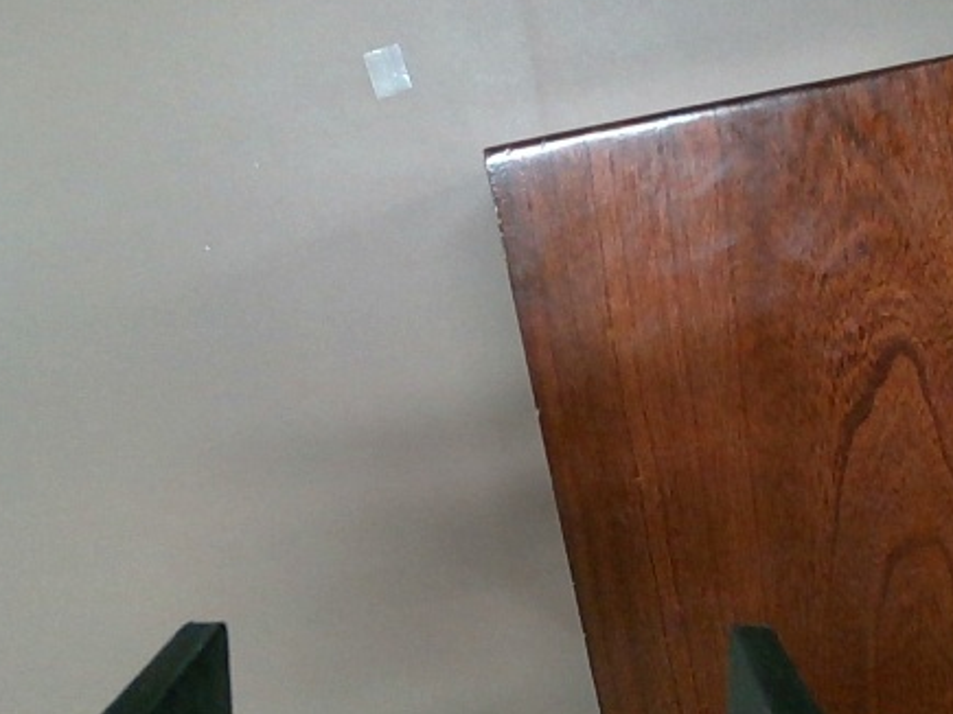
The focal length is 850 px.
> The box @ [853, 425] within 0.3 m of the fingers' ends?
Yes.
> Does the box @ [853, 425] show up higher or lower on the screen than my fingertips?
Higher.
